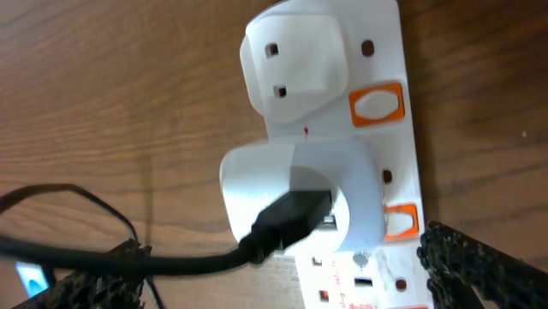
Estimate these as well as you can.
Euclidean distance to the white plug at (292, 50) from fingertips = 8.3 cm
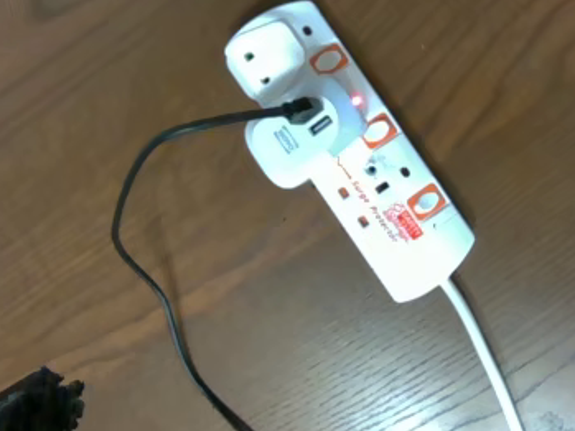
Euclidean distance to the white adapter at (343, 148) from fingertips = 23.3 cm
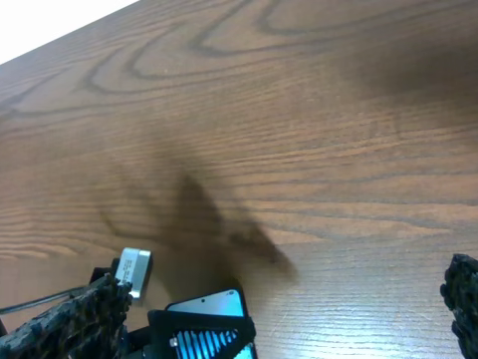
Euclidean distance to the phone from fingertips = 24.4 cm
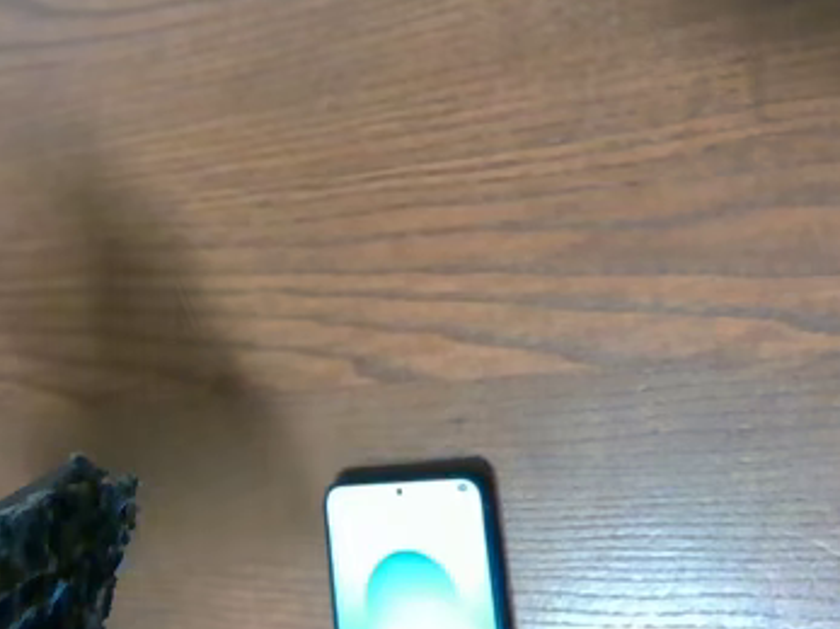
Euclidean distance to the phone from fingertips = 23.9 cm
